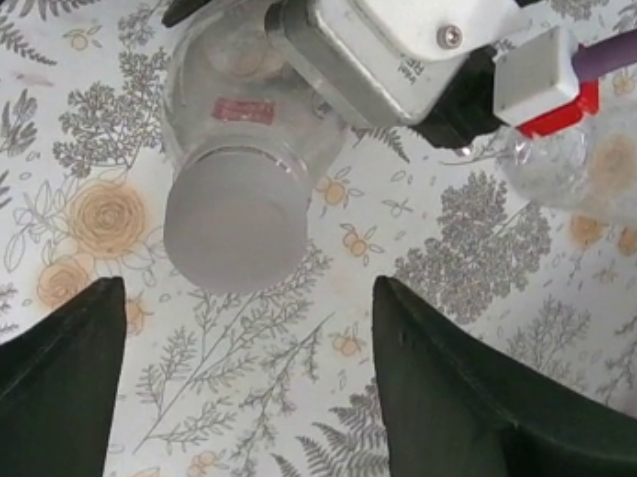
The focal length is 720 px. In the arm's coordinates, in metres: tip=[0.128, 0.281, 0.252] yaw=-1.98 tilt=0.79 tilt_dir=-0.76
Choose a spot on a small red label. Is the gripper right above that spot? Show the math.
Small red label: pixel (226, 110)
Spot straight below the gripper: (227, 278)
Gap right in the picture ≈ 0.006 m
Gap up in the picture ≈ 0.037 m
Picture right, in the arm's axes = (cos(yaw), sin(yaw)) = (cos(-1.98), sin(-1.98)) = (-0.398, -0.917)
Picture up, in the arm's axes = (-sin(yaw), cos(yaw)) = (0.917, -0.398)
Move = gap right × picture right + gap up × picture up = 0.006 × (-0.398, -0.917) + 0.037 × (0.917, -0.398) = (0.032, -0.020) m
New position = tip + move = (0.128, 0.281) + (0.032, -0.020) = (0.160, 0.261) m
Length of the move = √(0.032² + (-0.020)²) = 0.038 m
Lined up (within 0.02 m)? 0.038 ≥ 0.02, so no
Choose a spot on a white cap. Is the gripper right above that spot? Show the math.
White cap: pixel (235, 221)
Spot straight below the gripper: (227, 278)
Gap right in the picture ≈ 0.000 m
Gap up in the picture ≈ 0.014 m
Picture right, in the arm's axes = (cos(yaw), sin(yaw)) = (cos(-1.98), sin(-1.98)) = (-0.398, -0.917)
Picture up, in the arm's axes = (-sin(yaw), cos(yaw)) = (0.917, -0.398)
Move = gap right × picture right + gap up × picture up = 0.000 × (-0.398, -0.917) + 0.014 × (0.917, -0.398) = (0.013, -0.006) m
New position = tip + move = (0.128, 0.281) + (0.013, -0.006) = (0.141, 0.275) m
Length of the move = √(0.013² + (-0.006)²) = 0.014 m
Lined up (within 0.02 m)? 0.014 < 0.02, so yes
